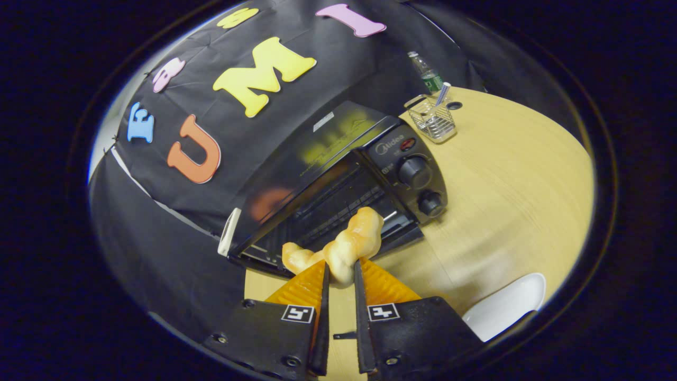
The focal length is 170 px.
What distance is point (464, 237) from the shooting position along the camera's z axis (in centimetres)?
19.2

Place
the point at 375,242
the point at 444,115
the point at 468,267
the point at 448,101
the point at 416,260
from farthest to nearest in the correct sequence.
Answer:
1. the point at 448,101
2. the point at 444,115
3. the point at 416,260
4. the point at 468,267
5. the point at 375,242

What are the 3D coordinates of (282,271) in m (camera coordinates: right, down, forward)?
(-0.102, 0.157, 0.261)

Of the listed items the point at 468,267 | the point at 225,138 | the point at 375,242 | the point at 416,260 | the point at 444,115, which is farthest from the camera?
the point at 225,138

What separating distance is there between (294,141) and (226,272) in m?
0.813

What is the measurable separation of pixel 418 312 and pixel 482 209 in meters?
0.235

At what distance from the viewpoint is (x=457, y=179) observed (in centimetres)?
25.0

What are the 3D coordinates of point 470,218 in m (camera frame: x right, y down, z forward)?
(0.203, 0.042, 0.200)

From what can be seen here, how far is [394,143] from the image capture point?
0.148 m

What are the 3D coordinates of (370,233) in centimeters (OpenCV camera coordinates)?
(2.7, 3.8, 14.1)

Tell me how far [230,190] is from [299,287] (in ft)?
2.382

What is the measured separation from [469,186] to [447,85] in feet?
0.714

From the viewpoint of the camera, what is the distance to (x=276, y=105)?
508 millimetres

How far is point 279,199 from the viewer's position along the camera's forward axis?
7.63 inches

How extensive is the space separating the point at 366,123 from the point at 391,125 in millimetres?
36

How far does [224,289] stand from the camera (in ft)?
1.960

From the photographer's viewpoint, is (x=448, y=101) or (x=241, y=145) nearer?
(x=448, y=101)

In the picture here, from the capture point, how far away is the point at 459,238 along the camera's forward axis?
0.645ft

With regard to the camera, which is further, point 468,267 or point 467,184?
point 467,184

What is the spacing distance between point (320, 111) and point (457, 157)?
0.479 m

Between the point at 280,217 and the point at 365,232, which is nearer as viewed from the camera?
the point at 365,232

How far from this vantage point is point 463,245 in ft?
0.609

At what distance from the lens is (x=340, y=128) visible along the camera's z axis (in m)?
0.200
